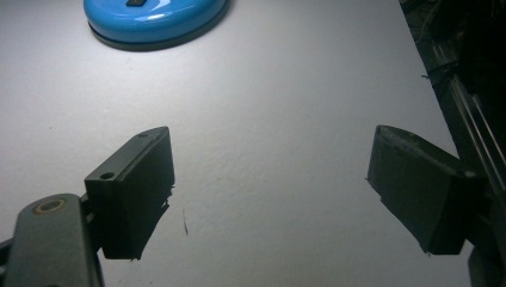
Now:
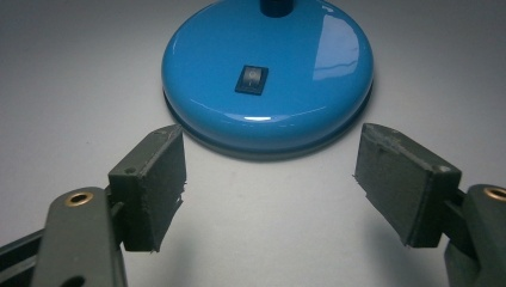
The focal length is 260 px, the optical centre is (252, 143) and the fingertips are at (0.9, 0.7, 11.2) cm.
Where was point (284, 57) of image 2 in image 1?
out of view
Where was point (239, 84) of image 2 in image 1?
[130, 0]
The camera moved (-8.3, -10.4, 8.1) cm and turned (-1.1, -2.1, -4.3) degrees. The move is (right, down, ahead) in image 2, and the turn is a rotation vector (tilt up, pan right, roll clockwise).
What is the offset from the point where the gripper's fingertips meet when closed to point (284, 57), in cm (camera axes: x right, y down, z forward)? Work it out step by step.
Match in image 1: out of view, so can't triangulate
Estimated depth ≈ 16.0 cm
Right of the camera = (x - centre x) * depth / focal length = (284 - 252) * 16.0 / 260 = 2.0 cm
Down from the camera = (y - centre y) * depth / focal length = (57 - 143) * 16.0 / 260 = -5.3 cm
Offset = (right, down, depth) - fingertips = (2.0, -5.3, 16.0) - (0.9, 0.7, 11.2) = (1.1, -6.0, 4.8) cm
Between the fingers? no
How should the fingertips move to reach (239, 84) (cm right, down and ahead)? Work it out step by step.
Match in image 1: (130, 0)
Lens distortion: small
Corrected for the turn = (130, 0) rotated by (1.1, 2.1, 4.3) degrees = (151, -13)
Disparity in y = -13 - 84 = -97 px
Pixels from centre = -13 - 143 = -156 px
Depth = (focal length * move down - pixels from centre * move ahead) / disparity = (260 * (-10.4) - (-156) * 8.1) / (-97) = (-2704 - (-1263.6)) / (-97) = -1440.4 / (-97) = 14.8 cm
Right of the camera = (x - centre x) * depth / focal length = (239 - 252) * 14.8 / 260 = -0.7 cm
Down from the camera = (y - centre y) * depth / focal length = (84 - 143) * 14.8 / 260 = -3.4 cm
Offset = (right, down, depth) - fingertips = (-0.7, -3.4, 14.8) - (0.9, 0.7, 11.2) = (-1.6, -4.1, 3.6) cm
Between the fingers? no
